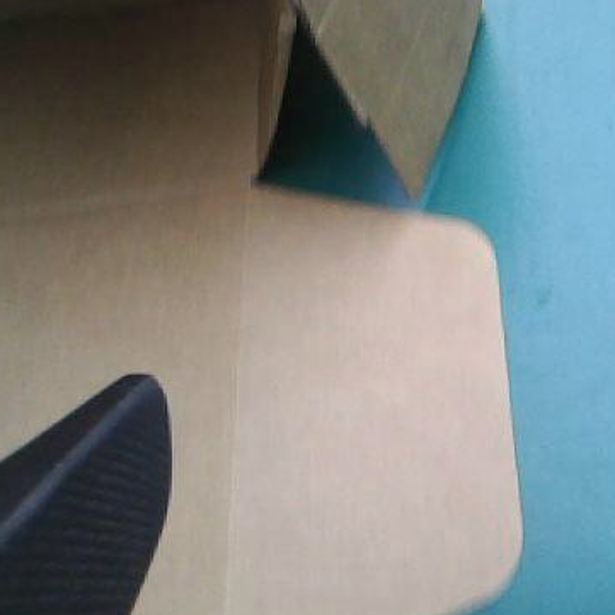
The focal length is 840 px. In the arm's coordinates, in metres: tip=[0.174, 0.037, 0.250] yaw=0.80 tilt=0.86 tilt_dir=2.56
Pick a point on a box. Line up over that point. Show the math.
Box: pixel (327, 350)
Where the gripper would land: (527, 556)
Error right in the image ≈ -0.068 m
Error up in the image ≈ 0.070 m
Image right, in the arm's axes = (cos(yaw), sin(yaw)) = (cos(0.80), sin(0.80)) = (0.697, 0.717)
Image up, in the arm's axes = (-sin(yaw), cos(yaw)) = (-0.717, 0.697)
Move = error right × image right + error up × image up = -0.068 × (0.697, 0.717) + 0.070 × (-0.717, 0.697) = (-0.098, 0.000) m
Goal = tip + move = (0.174, 0.037) + (-0.098, 0.000) = (0.076, 0.037) m
Length of the move = √((-0.098)² + 0.000²) = 0.098 m
Already lined up (within 0.02 m)? 0.098 ≥ 0.02, so no
